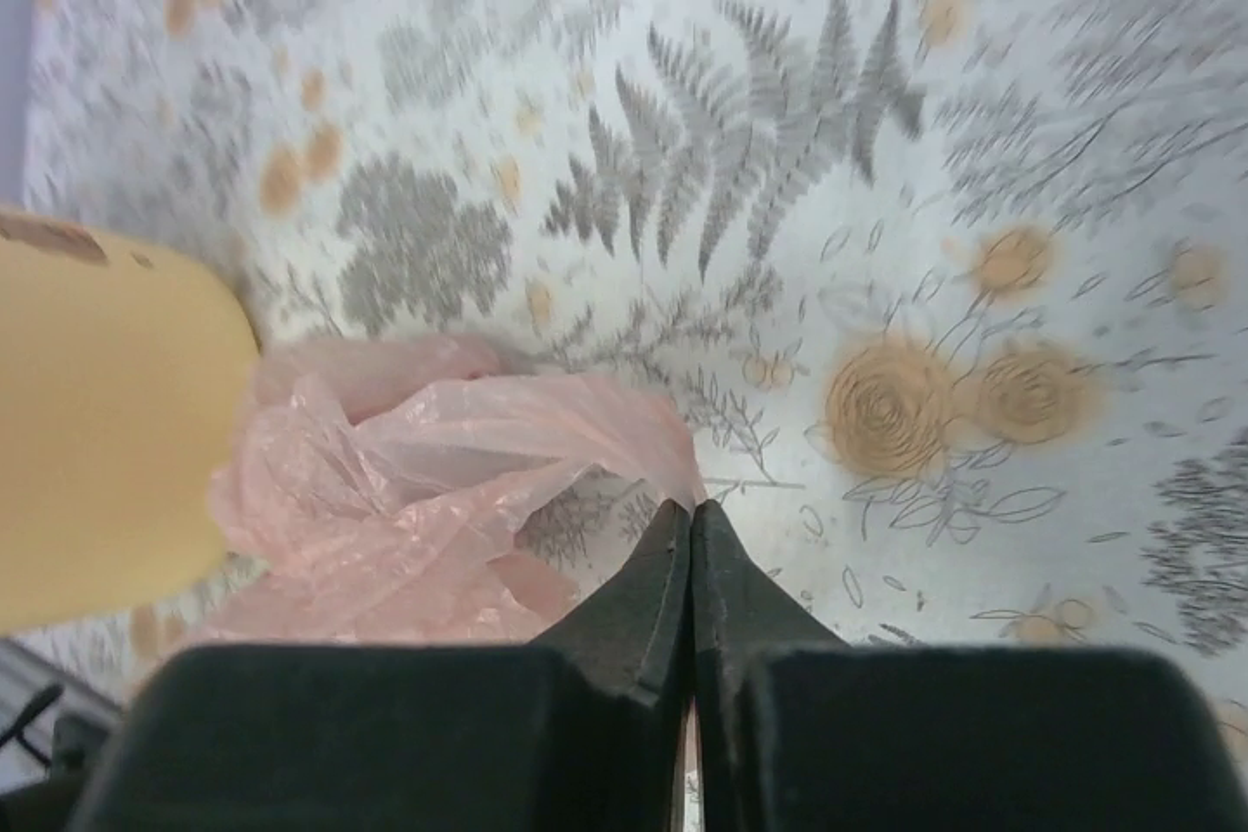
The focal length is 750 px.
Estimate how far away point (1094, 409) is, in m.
0.205
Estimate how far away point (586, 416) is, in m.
0.188
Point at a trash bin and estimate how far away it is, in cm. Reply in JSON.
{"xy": [75, 416], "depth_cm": 33.0}
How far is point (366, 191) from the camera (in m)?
0.373
